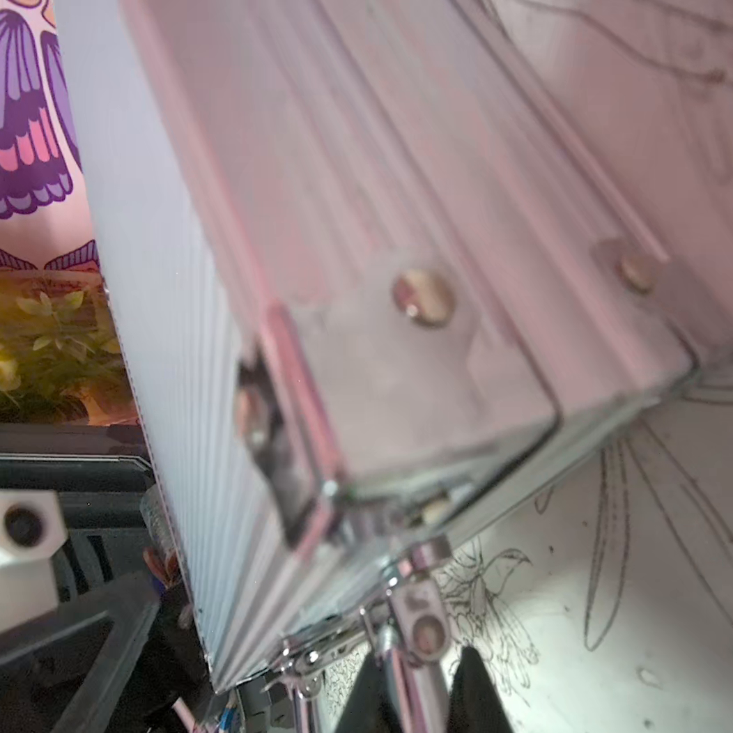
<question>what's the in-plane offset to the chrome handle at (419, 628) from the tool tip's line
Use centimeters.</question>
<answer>left: 0.0 centimeters, up: 2.9 centimeters</answer>
